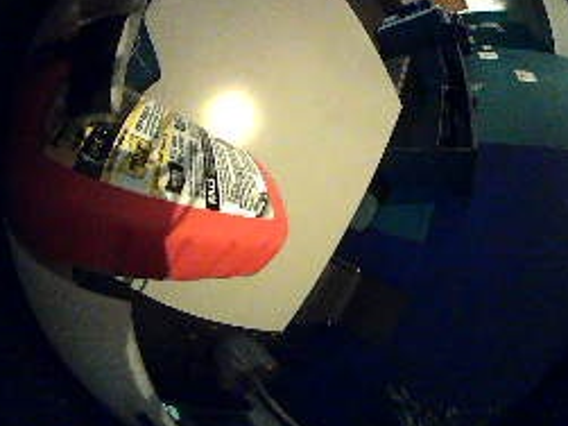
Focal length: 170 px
Input: What's the range from the camera to the surface at [315, 71]?
Output: 10.8 in
Input: Tell me which of the surface at [372, 234] and the surface at [274, 329] is more distant from the lens.
Output: the surface at [372, 234]
Input: Figure out the depth difference between the surface at [422, 173] and the closer surface at [367, 162]
Output: 19.2 in
Input: How far does the surface at [274, 329] sit from the surface at [315, 71]?
Output: 23.1 in
Input: How far away does the surface at [451, 184] sit from the point where this was shot?
Output: 32.3 in
Input: Is the surface at [383, 123] at less than 30 in from the camera?
Output: yes
